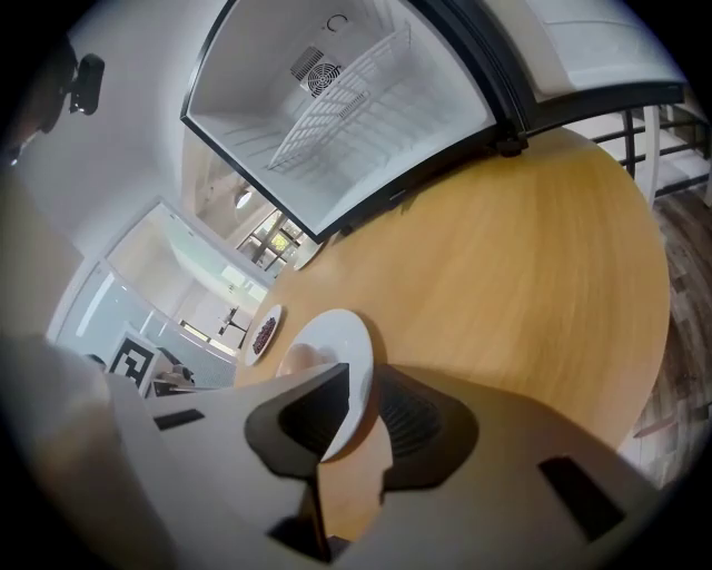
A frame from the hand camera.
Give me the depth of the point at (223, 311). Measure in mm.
3168 millimetres
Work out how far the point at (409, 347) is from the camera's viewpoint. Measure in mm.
112 millimetres
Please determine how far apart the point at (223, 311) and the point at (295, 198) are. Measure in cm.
419.0 centimetres
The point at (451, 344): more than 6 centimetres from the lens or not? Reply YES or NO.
YES
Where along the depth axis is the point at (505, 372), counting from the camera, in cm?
6.3 centimetres
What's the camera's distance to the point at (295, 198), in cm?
32.2 centimetres
